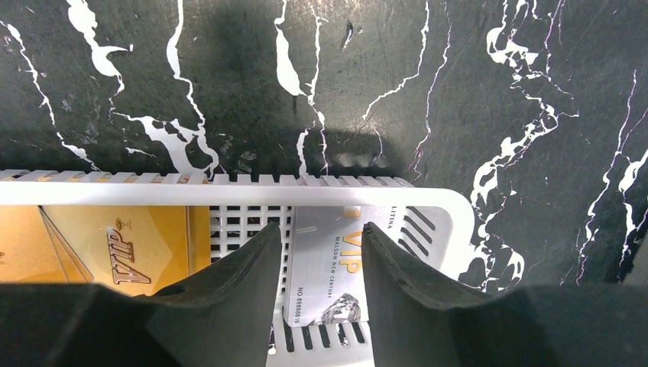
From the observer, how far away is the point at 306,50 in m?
0.139

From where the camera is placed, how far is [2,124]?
126mm

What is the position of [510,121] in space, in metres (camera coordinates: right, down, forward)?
(0.098, -0.034, 0.174)

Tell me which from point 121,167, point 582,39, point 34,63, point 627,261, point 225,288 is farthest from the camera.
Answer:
point 627,261

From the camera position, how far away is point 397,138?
0.164 metres

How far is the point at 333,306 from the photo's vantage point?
18.3cm

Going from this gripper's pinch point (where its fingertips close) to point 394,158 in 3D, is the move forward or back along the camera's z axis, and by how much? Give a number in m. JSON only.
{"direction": "forward", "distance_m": 0.019}

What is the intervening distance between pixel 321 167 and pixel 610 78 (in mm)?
164

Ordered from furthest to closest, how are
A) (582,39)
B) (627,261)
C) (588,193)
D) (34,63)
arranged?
(627,261), (588,193), (582,39), (34,63)

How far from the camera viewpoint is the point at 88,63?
0.124 metres

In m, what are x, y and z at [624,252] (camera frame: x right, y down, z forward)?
(0.220, 0.048, 0.241)

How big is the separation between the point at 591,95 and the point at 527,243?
0.310ft

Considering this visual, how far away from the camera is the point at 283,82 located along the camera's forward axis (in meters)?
0.142

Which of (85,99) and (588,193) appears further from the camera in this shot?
(588,193)

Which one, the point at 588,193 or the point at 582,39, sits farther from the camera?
the point at 588,193

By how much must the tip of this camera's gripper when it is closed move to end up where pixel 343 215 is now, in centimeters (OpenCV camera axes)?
(1.1, -0.5, 0.9)

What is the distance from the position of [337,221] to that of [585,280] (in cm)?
21.4

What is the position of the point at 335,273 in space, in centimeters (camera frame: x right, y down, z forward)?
(0.6, 4.5, 17.5)

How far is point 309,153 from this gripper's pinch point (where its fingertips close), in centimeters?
3.6

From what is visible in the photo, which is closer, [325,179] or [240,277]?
[240,277]

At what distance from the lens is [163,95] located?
0.134m

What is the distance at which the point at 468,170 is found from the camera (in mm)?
181

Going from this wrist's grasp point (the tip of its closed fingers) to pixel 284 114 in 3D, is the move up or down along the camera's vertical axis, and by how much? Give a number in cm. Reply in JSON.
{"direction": "up", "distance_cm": 5.1}

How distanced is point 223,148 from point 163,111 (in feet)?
0.093

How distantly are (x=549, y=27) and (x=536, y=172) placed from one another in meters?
0.078

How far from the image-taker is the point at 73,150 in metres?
0.135

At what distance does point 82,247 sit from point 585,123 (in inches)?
10.31
